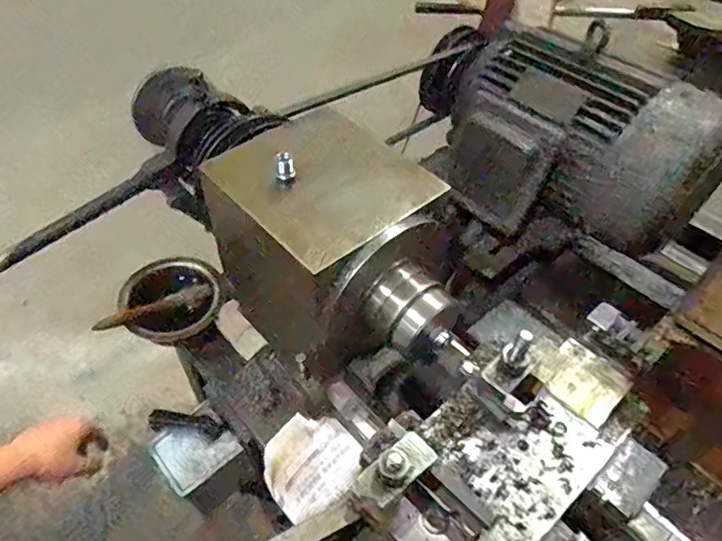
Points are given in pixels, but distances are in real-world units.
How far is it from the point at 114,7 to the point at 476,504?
2.106 ft

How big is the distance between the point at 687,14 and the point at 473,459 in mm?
1105

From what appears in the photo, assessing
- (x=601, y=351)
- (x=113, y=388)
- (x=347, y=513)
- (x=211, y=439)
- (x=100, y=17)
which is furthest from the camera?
(x=113, y=388)

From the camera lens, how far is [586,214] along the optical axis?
62.4 cm

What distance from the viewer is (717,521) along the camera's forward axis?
0.579m

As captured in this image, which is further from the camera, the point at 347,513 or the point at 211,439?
the point at 211,439

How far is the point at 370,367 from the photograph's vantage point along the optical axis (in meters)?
0.557

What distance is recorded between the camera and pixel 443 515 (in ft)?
1.243

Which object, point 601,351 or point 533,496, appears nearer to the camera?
point 533,496

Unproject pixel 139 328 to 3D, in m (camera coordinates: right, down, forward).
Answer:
(-0.278, 0.072, 0.648)

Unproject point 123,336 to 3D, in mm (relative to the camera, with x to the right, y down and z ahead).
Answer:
(-669, 187, 1449)

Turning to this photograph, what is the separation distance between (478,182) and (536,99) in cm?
11.1

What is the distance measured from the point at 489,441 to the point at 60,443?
17.82 inches

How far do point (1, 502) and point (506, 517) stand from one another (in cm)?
125.6

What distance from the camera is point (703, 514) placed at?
58.4cm

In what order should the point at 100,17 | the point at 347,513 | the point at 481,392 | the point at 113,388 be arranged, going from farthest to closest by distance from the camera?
the point at 113,388, the point at 100,17, the point at 481,392, the point at 347,513

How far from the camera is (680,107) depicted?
579mm

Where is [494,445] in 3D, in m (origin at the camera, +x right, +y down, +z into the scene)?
(0.102, 0.136, 0.417)

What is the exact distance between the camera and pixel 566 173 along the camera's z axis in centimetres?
60.9

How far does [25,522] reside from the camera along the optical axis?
3.824ft

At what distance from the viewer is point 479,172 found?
0.646 m

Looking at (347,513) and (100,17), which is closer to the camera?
(347,513)

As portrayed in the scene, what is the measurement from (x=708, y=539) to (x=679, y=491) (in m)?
0.052
